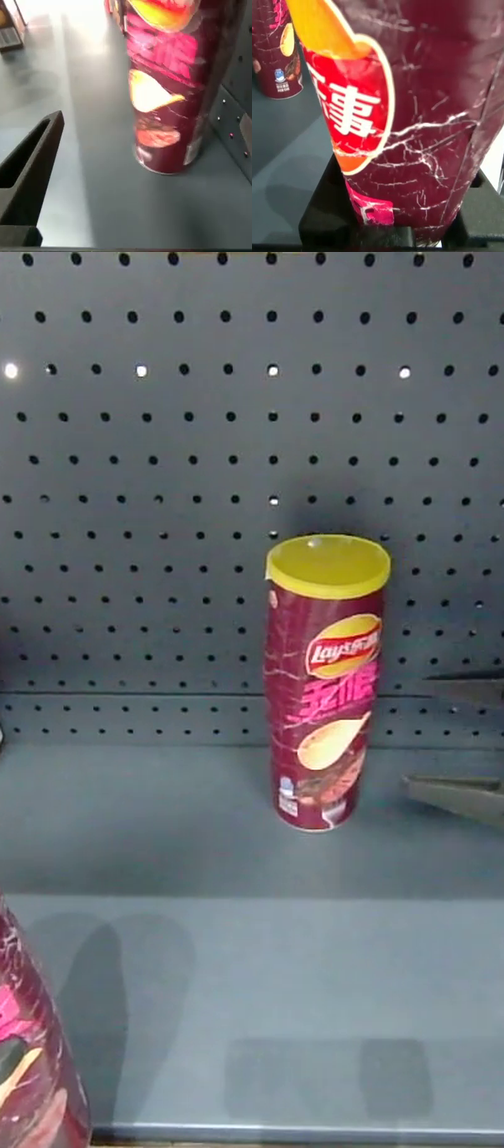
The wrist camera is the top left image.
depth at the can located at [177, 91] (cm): 15.9
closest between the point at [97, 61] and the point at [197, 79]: point at [197, 79]
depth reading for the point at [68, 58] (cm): 41.6
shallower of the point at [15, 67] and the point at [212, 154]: point at [212, 154]
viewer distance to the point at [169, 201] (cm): 22.4
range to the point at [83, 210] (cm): 22.4
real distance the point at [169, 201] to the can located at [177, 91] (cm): 11.8
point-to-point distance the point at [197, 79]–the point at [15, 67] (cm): 35.6
